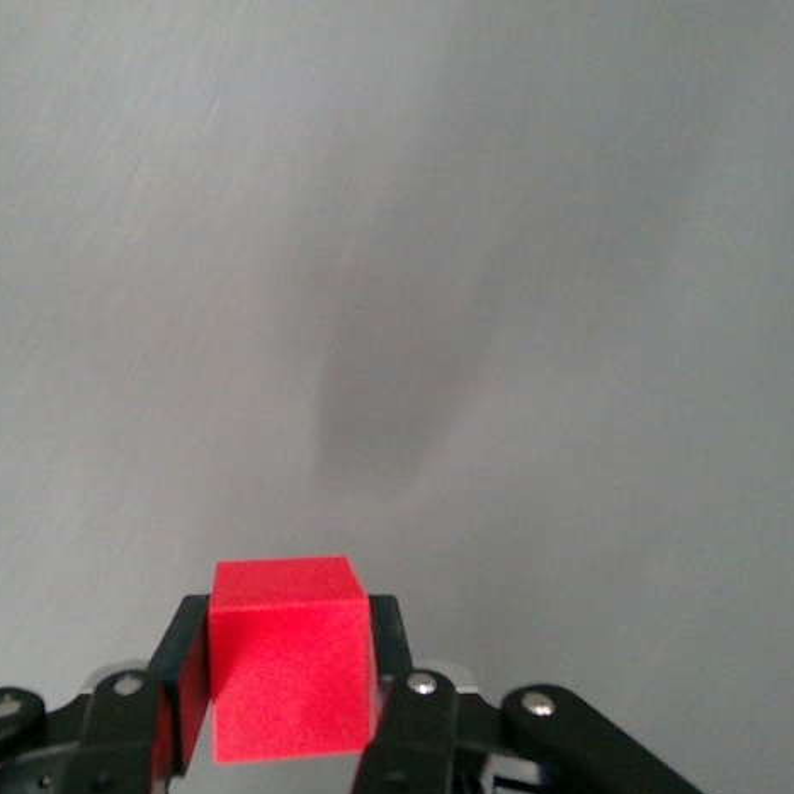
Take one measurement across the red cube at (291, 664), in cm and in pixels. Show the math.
Physical span ~ 4.7 cm
Opposite edges: (285, 560), (297, 757)
Span in the image = sqrt((297 - 285)**2 + (757 - 560)**2) = 197 px
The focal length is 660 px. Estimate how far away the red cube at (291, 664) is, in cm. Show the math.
Distance from the camera = focal length * physical span / span in the image = 660 * 4.7 / 197 = 15.7 cm
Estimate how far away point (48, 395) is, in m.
0.239
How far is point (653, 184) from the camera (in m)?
0.253
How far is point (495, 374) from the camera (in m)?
0.254
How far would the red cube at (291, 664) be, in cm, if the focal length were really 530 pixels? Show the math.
Distance from the camera = focal length * physical span / span in the image = 530 * 4.7 / 197 = 12.6 cm
